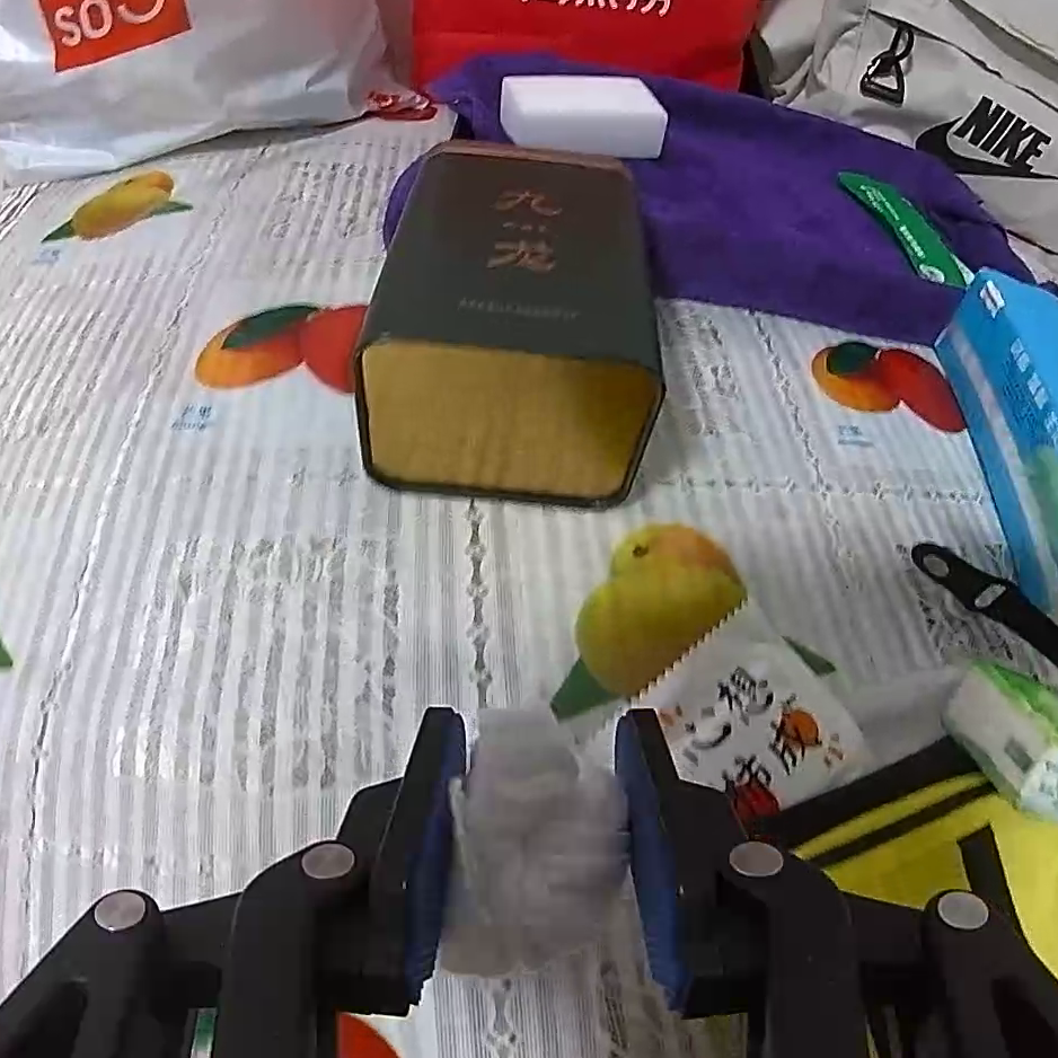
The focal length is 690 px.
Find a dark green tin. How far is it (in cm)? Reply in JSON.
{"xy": [517, 324], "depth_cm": 16.7}
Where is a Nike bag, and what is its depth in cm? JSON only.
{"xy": [968, 87], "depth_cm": 33.6}
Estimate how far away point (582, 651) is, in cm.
18.9
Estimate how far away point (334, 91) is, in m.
0.33
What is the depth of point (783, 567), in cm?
21.4
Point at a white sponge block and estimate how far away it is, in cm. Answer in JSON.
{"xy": [584, 115], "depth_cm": 30.3}
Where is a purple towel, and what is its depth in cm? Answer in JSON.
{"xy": [776, 211], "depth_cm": 33.7}
